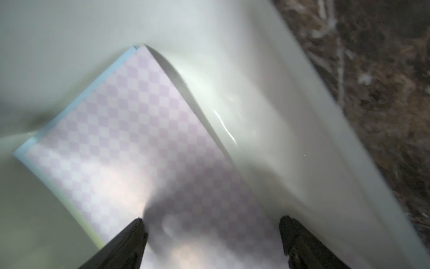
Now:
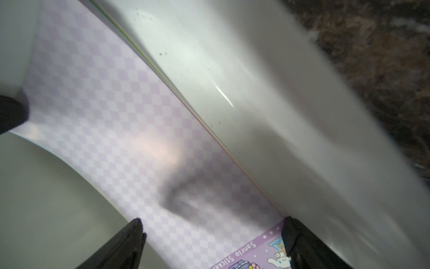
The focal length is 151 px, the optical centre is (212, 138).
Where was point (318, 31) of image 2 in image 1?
[368, 77]
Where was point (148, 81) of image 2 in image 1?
moved
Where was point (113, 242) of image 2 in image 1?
on the gripper
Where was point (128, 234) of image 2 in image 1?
on the gripper
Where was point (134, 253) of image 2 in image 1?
on the gripper
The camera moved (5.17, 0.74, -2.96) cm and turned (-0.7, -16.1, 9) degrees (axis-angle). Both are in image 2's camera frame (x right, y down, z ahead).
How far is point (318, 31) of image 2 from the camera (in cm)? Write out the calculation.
In image 1: (368, 77)
Lens distortion: small, but non-square pixels can throw off triangulation
Depth ~ 9.7 cm
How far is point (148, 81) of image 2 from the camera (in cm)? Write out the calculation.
In image 1: it moved, so can't triangulate
Depth ~ 8.6 cm
